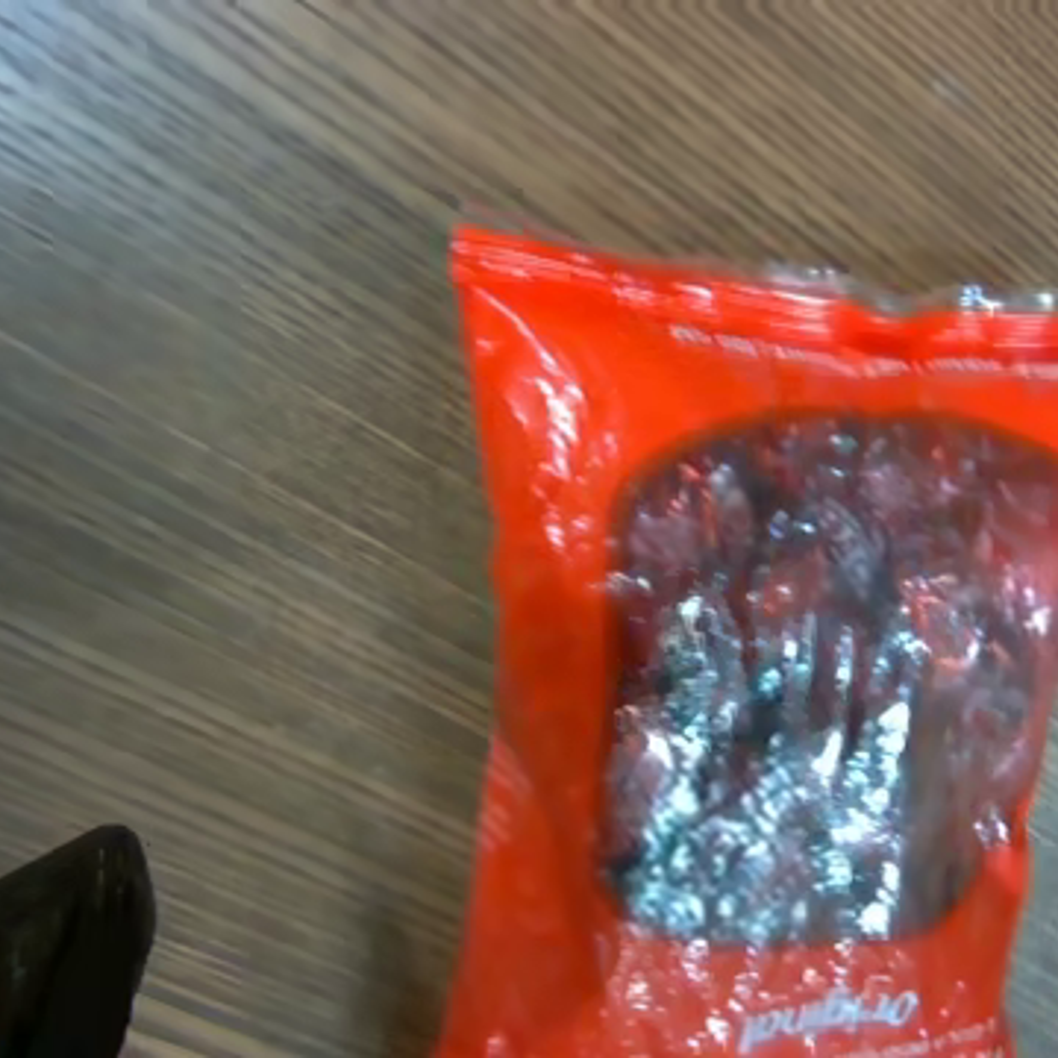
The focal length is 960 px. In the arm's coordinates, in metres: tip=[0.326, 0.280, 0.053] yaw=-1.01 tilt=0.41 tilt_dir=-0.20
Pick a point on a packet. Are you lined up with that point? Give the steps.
Packet: pixel (797, 456)
Where the gripper would land: (505, 706)
Offset right in the picture: about 0.041 m
Offset up in the picture: about 0.039 m
Picture right, in the arm's axes = (cos(yaw), sin(yaw)) = (cos(-1.01), sin(-1.01)) = (0.532, -0.847)
Picture up, in the arm's axes = (-sin(yaw), cos(yaw)) = (0.847, 0.532)
Move = offset right * picture right + offset up * picture up = 0.041 * (0.532, -0.847) + 0.039 * (0.847, 0.532) = (0.055, -0.014) m
Target = tip + move = (0.326, 0.280) + (0.055, -0.014) = (0.381, 0.266) m
Distance to move = sqrt(0.055^2 + (-0.014)^2) = 0.057 m
Lined up (within 0.02 m)? 0.057 >= 0.02, so no
